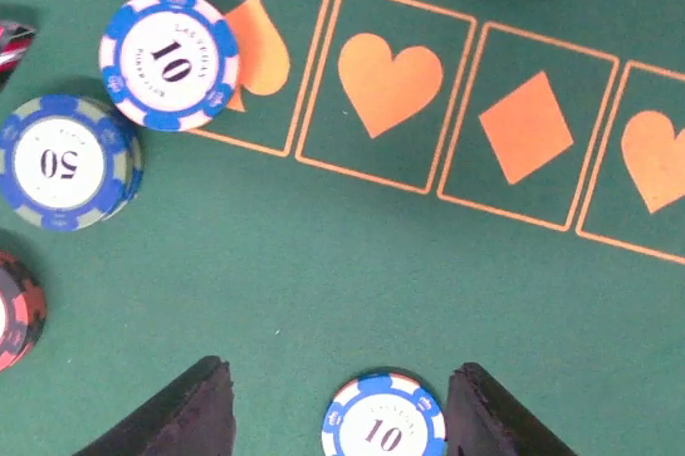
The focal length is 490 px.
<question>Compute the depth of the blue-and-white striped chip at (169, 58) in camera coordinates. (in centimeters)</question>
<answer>14.0 centimetres</answer>
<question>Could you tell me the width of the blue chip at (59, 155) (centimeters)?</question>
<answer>4.0 centimetres</answer>
